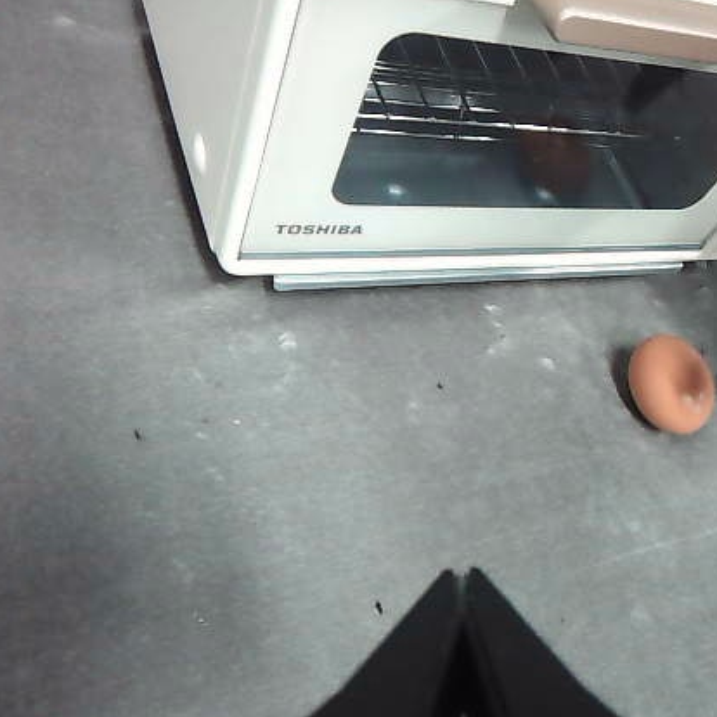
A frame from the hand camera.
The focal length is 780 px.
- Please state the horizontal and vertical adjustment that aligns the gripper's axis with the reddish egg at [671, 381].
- right by 4.6 inches, then down by 2.9 inches
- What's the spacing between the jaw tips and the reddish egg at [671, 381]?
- ~13.5 inches
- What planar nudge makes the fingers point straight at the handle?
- right by 2.0 inches, then up by 3.9 inches
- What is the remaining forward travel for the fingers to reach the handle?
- ~7.9 inches
